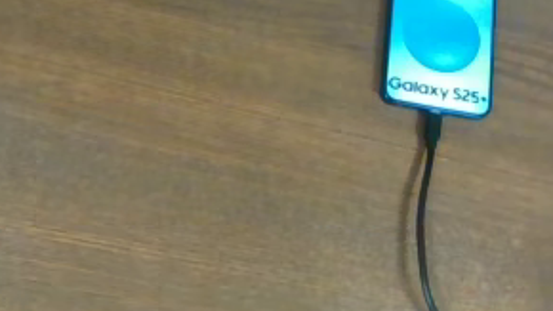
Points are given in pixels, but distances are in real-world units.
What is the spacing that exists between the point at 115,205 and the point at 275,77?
0.138m

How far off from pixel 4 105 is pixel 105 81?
66 millimetres

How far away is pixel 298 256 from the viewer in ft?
1.299

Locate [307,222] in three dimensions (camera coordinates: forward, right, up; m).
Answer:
(0.404, 0.019, -0.043)

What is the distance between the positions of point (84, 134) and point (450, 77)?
249mm

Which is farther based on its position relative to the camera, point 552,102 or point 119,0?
point 552,102

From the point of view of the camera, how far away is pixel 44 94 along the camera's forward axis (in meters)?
0.381

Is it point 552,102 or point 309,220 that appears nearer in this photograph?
point 309,220

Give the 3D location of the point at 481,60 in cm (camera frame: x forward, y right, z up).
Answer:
(46.0, 13.6, 6.4)

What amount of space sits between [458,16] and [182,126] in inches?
8.29

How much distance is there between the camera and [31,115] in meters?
0.374

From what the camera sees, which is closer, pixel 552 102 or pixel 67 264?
pixel 67 264

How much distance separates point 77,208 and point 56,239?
0.075 feet

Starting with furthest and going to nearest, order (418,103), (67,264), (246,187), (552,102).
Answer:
(552,102)
(418,103)
(246,187)
(67,264)

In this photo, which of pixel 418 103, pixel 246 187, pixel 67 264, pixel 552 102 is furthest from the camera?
pixel 552 102

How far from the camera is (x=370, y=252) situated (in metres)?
0.409

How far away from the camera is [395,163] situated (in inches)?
17.00

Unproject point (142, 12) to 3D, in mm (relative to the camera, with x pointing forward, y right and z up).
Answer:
(414, -91, 96)

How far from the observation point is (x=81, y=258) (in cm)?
35.8

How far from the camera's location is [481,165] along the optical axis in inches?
17.65

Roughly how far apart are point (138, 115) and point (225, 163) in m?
0.064

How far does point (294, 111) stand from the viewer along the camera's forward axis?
42.3 centimetres

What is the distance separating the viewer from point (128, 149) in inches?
15.17
